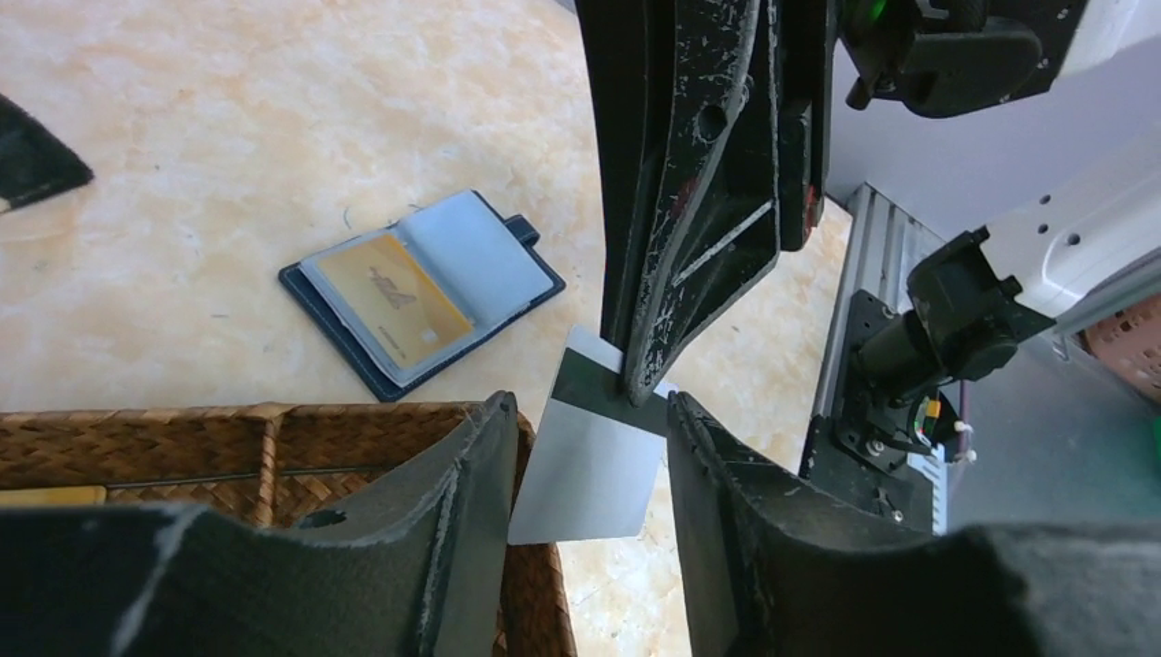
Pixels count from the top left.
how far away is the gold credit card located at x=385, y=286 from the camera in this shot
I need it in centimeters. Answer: 35.9 centimeters or so.
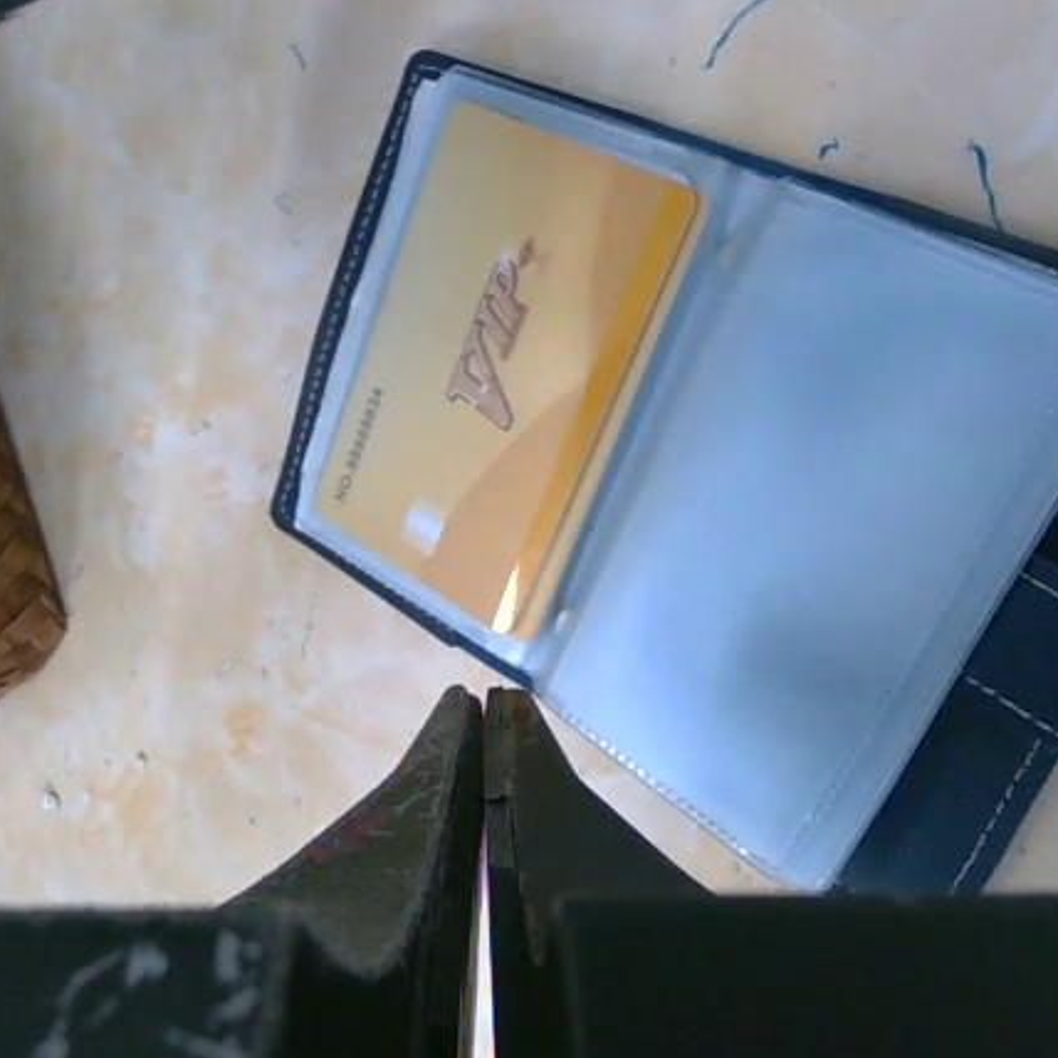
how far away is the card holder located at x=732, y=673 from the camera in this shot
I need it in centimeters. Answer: 17.0 centimeters or so.
